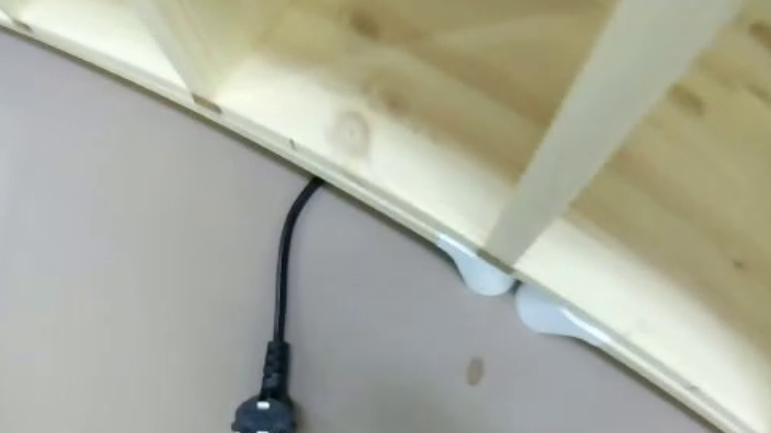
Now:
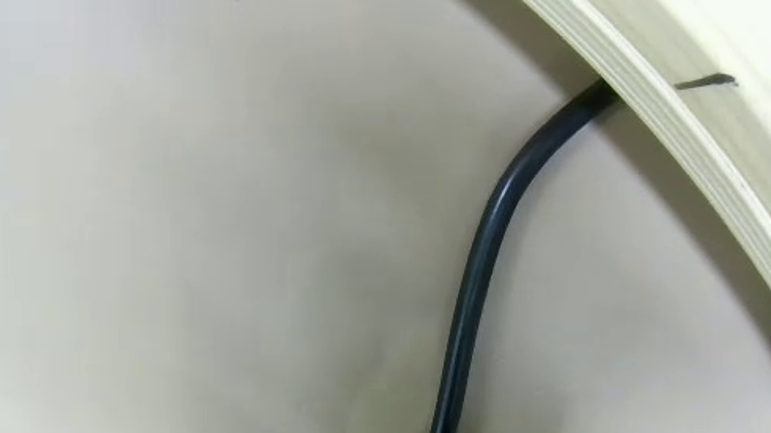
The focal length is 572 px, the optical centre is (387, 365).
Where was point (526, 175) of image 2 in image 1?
[293, 210]
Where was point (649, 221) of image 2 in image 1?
[349, 214]
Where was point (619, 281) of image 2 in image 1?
[342, 240]
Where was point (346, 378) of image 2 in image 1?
[239, 303]
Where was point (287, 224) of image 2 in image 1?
[211, 248]
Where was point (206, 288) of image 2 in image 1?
[183, 278]
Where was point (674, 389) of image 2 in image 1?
[385, 281]
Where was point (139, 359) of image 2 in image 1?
[157, 313]
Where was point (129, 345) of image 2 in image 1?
[153, 307]
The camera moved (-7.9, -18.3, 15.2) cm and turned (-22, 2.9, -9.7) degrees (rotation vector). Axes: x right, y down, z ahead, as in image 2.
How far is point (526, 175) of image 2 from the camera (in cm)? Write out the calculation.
Same point in image 1: (293, 210)
Lens distortion: too large to triangulate
Estimated depth ~ 12.6 cm
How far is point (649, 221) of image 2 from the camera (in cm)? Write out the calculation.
Same point in image 1: (349, 214)
Lens distortion: too large to triangulate
Estimated depth ~ 13.2 cm
